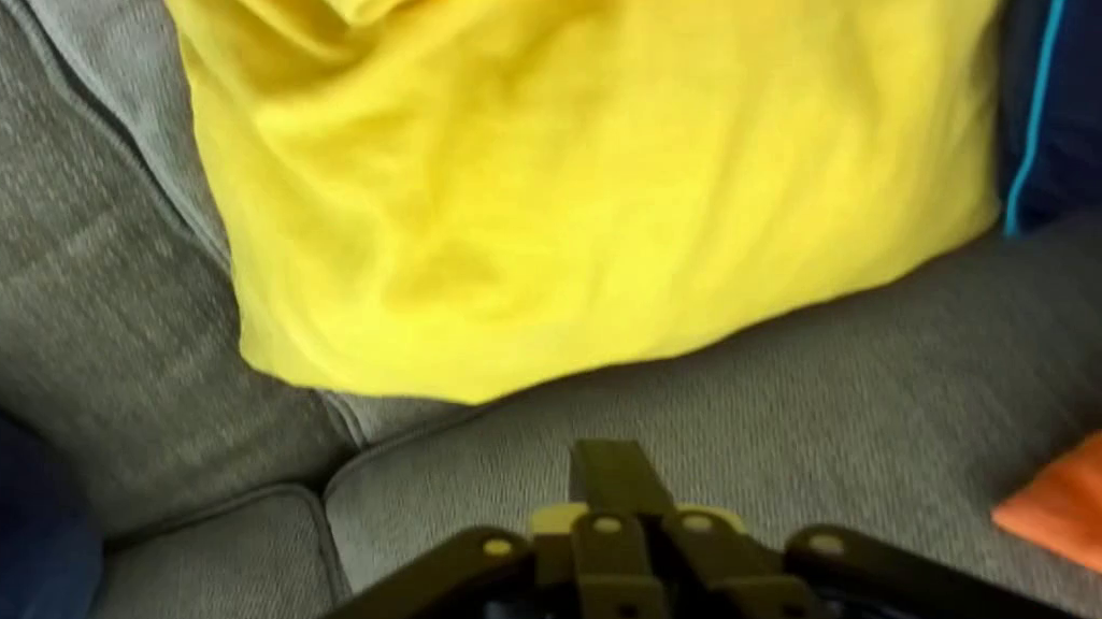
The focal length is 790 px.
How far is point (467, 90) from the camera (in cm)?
26.1
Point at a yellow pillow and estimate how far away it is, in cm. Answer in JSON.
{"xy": [595, 203], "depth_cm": 27.3}
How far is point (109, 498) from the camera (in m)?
0.50
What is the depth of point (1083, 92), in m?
0.29
